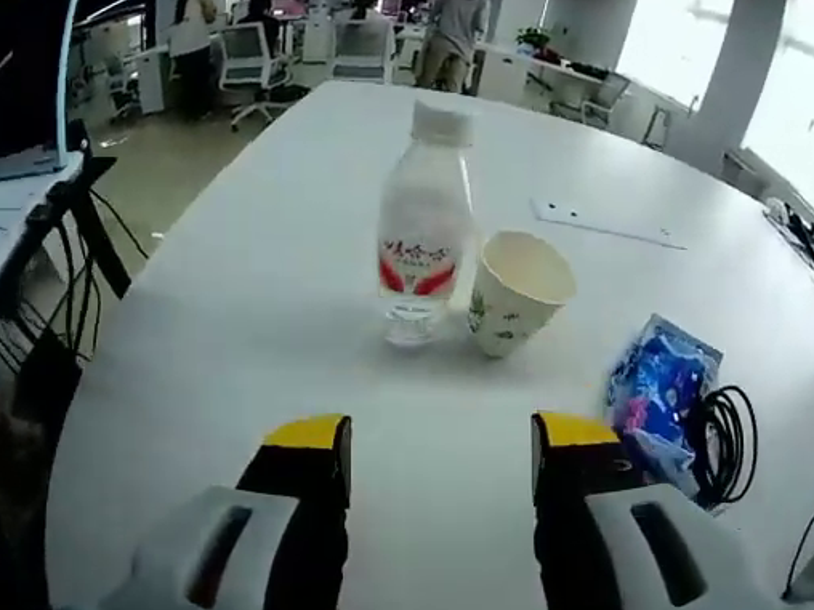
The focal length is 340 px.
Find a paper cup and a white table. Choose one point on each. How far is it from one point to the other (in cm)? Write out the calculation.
Paper cup: at (513, 292), depth ~ 20.4 cm
White table: at (239, 353), depth ~ 22.0 cm
Gap across the image ~ 20.5 cm
Depth gap = 22.0 - 20.4 = 1.6 cm
Straight-line distance = sqrt(gap across the image**2 + depth gap**2) = sqrt(20.5**2 + 1.6**2) = 20.6 cm
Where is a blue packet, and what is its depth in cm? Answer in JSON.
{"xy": [659, 388], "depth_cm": 22.7}
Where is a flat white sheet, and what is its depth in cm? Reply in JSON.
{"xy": [611, 221], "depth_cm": 47.0}
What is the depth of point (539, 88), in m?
3.15
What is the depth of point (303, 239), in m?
0.32
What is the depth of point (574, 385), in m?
0.25
